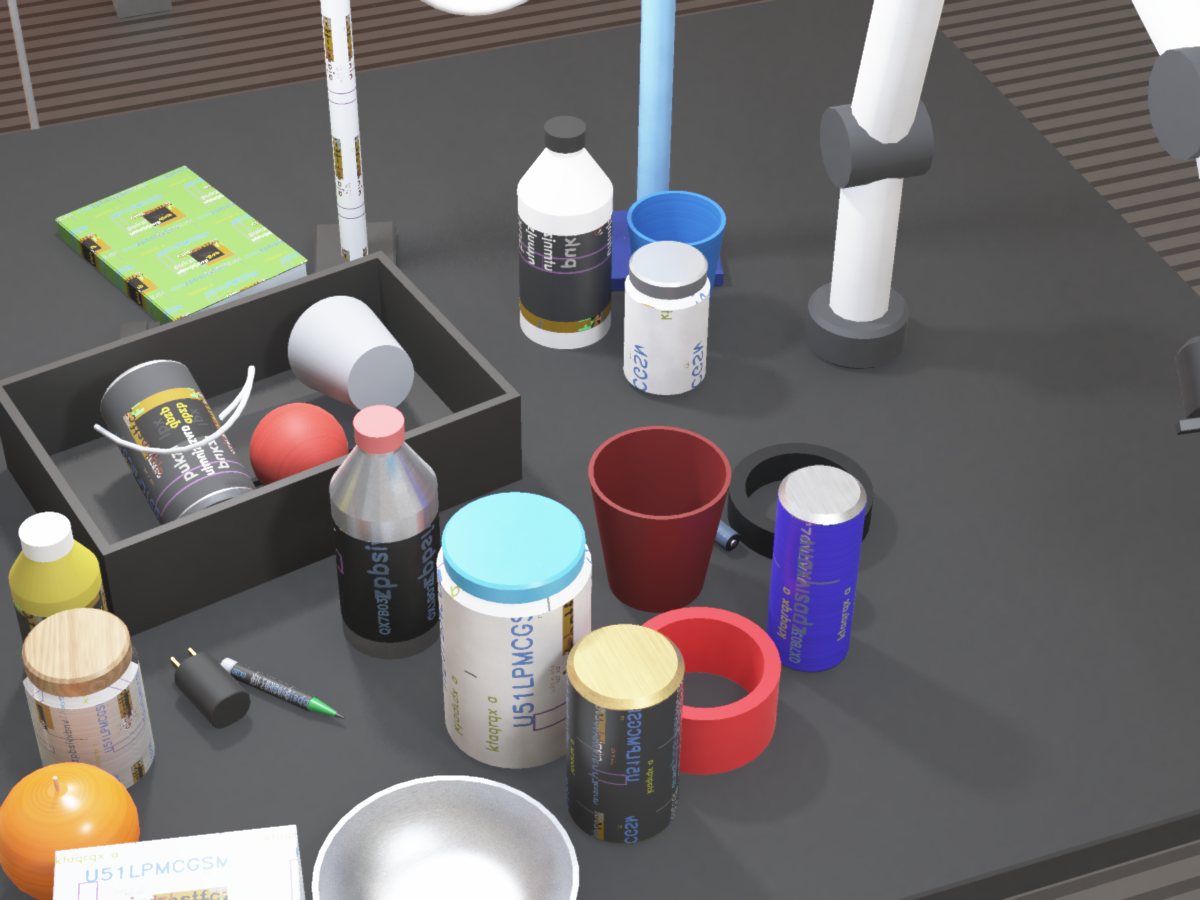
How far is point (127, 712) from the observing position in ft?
4.106

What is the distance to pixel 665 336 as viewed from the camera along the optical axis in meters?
1.538

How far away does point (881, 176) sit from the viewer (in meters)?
1.507

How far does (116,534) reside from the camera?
1.457 meters

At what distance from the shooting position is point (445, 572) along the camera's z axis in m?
1.238

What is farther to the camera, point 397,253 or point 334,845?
point 397,253

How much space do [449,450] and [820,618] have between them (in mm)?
285

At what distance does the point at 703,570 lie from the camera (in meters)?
1.401

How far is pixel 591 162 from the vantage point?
5.098 feet

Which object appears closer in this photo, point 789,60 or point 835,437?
point 835,437

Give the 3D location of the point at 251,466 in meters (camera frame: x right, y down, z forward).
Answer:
(-0.242, 0.011, 1.500)

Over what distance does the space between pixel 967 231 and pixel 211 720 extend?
766 mm

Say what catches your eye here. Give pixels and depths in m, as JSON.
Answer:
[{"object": "jar", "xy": [666, 318], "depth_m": 1.528}, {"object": "cup", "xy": [658, 486], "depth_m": 1.428}]

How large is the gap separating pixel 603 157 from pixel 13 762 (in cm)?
76.7

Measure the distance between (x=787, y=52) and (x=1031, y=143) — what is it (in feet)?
0.819

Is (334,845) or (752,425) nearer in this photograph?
(334,845)

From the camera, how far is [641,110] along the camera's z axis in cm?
162.3

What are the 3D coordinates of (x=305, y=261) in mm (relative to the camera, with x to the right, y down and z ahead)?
(-229, -146, 1678)
